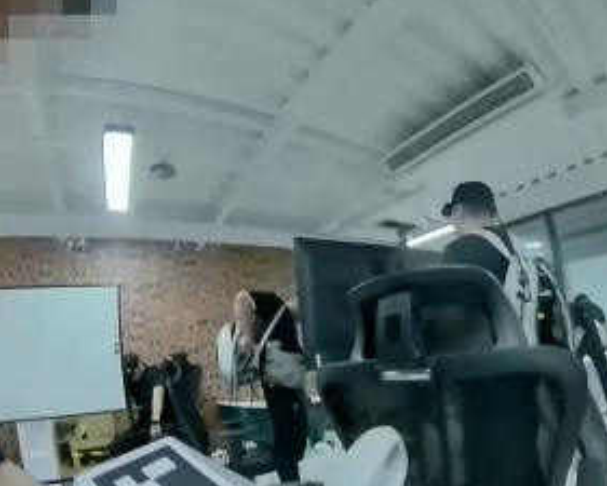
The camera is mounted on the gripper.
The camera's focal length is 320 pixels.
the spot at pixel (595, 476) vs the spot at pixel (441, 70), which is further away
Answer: spot at pixel (441, 70)
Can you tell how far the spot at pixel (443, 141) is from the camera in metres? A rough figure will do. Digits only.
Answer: 2.5
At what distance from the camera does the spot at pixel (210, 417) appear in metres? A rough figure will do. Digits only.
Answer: 3.2
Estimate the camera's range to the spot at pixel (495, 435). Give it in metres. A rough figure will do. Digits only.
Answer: 0.4
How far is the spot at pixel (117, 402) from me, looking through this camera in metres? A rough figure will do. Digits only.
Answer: 2.0
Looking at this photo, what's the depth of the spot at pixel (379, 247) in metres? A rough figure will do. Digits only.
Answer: 1.9
